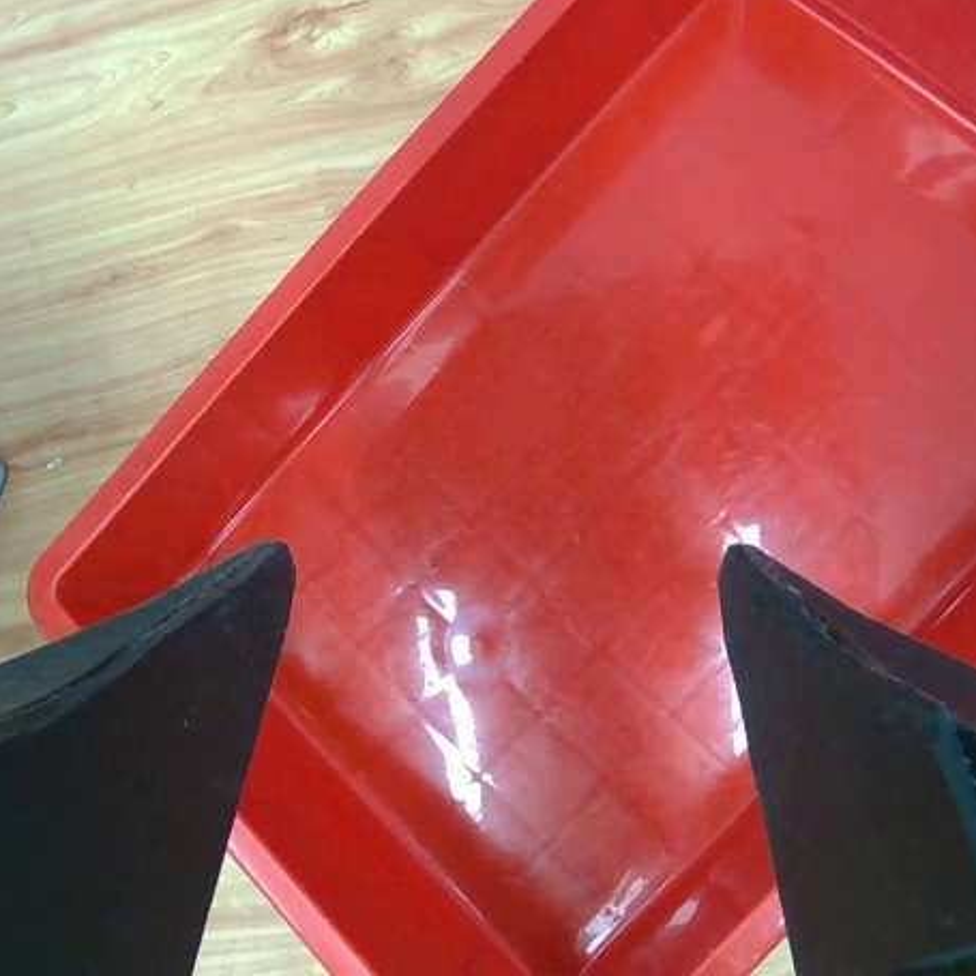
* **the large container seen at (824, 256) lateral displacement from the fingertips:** 5.2 inches to the right
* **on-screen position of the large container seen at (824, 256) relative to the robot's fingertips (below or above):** above
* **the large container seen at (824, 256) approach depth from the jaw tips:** 8.7 inches
